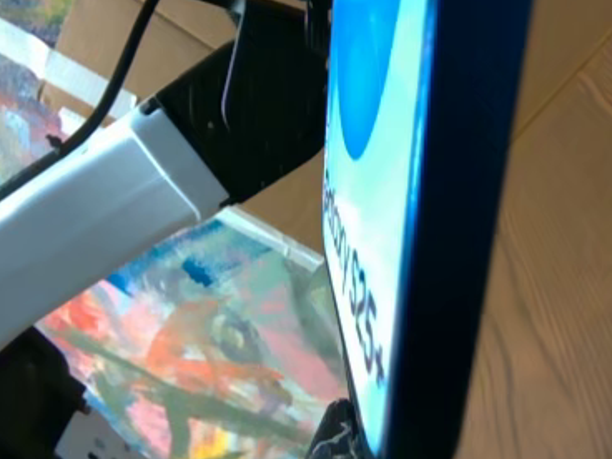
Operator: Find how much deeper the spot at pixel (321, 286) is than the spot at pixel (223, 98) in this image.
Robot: approximately 28.8 inches
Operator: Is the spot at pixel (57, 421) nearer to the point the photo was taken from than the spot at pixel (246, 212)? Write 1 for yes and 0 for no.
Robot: 1
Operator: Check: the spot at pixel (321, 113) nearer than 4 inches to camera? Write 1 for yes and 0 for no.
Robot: 0
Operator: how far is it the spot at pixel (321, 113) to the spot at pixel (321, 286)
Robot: approximately 29.4 inches
